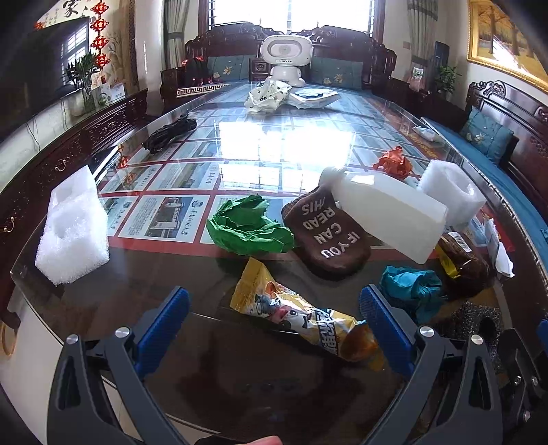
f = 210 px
Q1. What's the camera's distance to the yellow snack wrapper at pixel (x=301, y=315)? Measure in millimeters. Just the number.
A1. 116

Q2. Between the surface at (x=252, y=104) and the white plastic jug at pixel (x=387, y=212), which is at greater depth?
A2. surface at (x=252, y=104)

Q3. Along the optical axis, what's the offset from the surface at (x=169, y=229) to the white robot toy at pixel (x=286, y=58)? Measure in millimeters. Just the number.
A3. 587

Q4. In this photo, does the surface at (x=283, y=347) lie less than 90 mm from the point the shot was taken from? (Y/N)
A4. N

Q5. Estimate depth: the brown sock at pixel (x=329, y=236). Measure in millimeters. Just the number.
A5. 181

Q6. Please tell me the depth of the surface at (x=288, y=165) as seen from the camera. Measure in millimeters. Just the number.
A6. 287

Q7. Which is closer to the camera if you compare the surface at (x=208, y=156) and the surface at (x=194, y=213)?
A7. surface at (x=194, y=213)

Q8. distance from camera to the surface at (x=345, y=80)? Measure in millimeters. Just the number.
A8. 1557

